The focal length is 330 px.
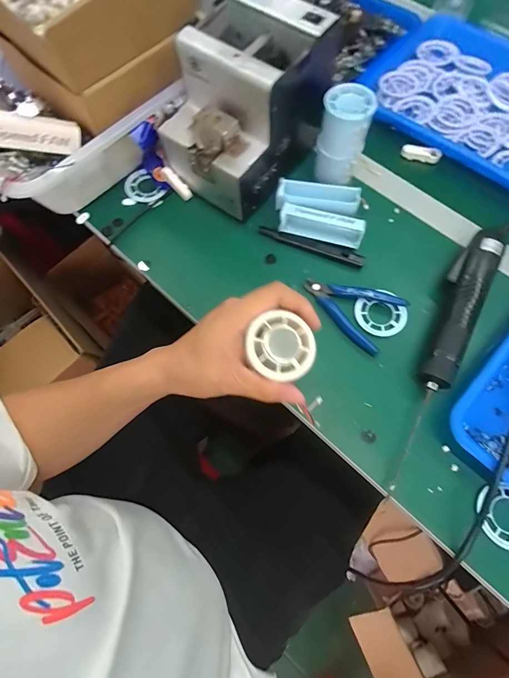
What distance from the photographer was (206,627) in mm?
321

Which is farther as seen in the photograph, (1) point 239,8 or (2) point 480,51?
(2) point 480,51

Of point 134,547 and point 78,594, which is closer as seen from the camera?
point 78,594

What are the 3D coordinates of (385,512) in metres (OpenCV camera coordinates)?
(0.289, 0.383, 0.729)

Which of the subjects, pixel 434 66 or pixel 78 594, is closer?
pixel 78 594

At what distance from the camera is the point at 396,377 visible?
36.8 centimetres

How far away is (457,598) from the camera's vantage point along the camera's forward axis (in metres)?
0.848

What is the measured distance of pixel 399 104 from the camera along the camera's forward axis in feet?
1.628

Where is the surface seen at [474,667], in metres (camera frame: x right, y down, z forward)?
(0.504, 0.751, 0.758)

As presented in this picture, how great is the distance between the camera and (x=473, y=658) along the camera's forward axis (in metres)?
0.779

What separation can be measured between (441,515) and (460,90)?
57.7 centimetres

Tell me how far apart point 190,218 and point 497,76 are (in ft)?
1.712

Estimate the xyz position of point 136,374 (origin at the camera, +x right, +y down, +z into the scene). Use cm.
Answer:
(-11.0, 3.3, 31.1)

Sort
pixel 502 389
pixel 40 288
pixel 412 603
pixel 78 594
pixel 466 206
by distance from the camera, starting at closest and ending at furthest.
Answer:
pixel 78 594 < pixel 502 389 < pixel 466 206 < pixel 412 603 < pixel 40 288

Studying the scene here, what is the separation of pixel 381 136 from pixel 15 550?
2.020 ft

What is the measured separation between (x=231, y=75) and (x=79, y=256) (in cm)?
84.3

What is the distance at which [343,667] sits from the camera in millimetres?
881

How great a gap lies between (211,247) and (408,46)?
1.470 feet

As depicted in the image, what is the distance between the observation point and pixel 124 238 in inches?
17.30

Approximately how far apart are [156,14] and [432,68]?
0.409 m

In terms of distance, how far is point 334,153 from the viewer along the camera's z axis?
407 mm

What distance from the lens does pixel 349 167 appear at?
42.0 cm

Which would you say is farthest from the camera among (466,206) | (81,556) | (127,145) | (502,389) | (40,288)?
(40,288)
